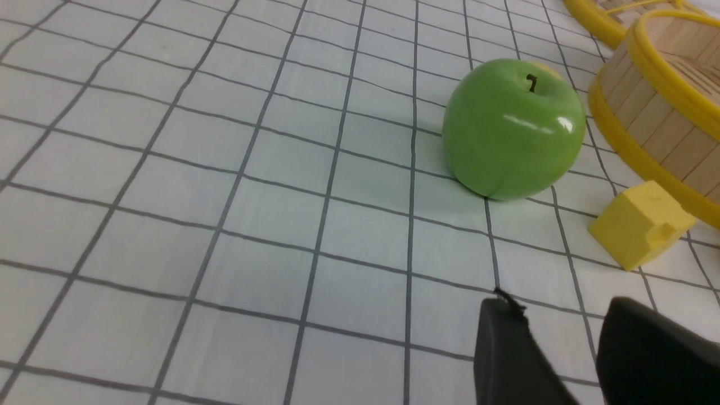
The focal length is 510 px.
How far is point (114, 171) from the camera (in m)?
0.256
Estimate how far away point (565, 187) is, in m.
0.350
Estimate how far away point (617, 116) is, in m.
0.398
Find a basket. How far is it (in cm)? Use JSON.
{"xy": [653, 99], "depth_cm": 36.6}
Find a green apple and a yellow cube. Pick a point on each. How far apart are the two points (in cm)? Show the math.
Green apple: at (513, 122), depth ≈ 27.5 cm
Yellow cube: at (643, 221), depth ≈ 29.4 cm
Difference across the image ≈ 9.6 cm
Depth difference = 29.4 - 27.5 = 1.9 cm
Total distance = sqrt(difference across the image^2 + depth difference^2) = sqrt(9.6^2 + 1.9^2) = 9.8 cm
